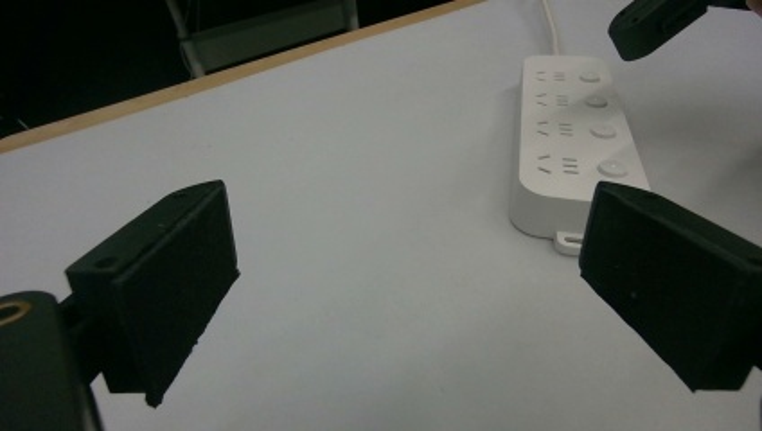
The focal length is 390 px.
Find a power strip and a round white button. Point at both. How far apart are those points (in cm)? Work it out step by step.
Power strip: at (575, 151), depth ≈ 24.2 cm
Round white button: at (611, 169), depth ≈ 22.4 cm
Gap in the image plane ≈ 1.8 cm
Depth gap = 24.2 − 22.4 = 1.8 cm
Total distance = √(gap in the image plane² + depth gap²) = √(1.8² + 1.8²) = 2.5 cm
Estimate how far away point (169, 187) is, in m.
0.31
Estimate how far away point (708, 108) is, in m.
0.33
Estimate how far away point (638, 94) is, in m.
0.36
